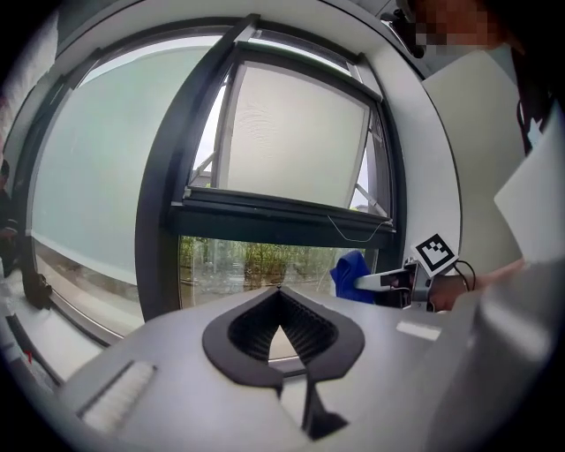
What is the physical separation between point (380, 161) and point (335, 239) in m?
0.53

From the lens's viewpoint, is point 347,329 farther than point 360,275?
No

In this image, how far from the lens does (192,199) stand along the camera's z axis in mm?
303

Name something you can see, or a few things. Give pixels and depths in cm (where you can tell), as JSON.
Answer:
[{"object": "glass", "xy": [247, 269]}, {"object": "blue cloth", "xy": [350, 274], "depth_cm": 23.5}]

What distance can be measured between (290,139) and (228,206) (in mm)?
491

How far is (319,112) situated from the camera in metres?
0.57

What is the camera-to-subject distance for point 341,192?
71.4 centimetres

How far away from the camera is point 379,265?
22.37 inches

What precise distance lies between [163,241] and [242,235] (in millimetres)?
213

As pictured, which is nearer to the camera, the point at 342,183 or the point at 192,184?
the point at 192,184

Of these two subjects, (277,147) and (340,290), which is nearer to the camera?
(340,290)

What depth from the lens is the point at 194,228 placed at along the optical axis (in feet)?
1.04

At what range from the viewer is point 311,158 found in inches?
24.74

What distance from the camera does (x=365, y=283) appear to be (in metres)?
0.21

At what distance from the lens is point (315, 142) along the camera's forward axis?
2.011 feet

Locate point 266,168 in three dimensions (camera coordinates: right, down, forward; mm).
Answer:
(-67, -267, 601)

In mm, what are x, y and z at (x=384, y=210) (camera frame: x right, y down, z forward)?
(498, -67, 541)

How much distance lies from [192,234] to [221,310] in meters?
0.32
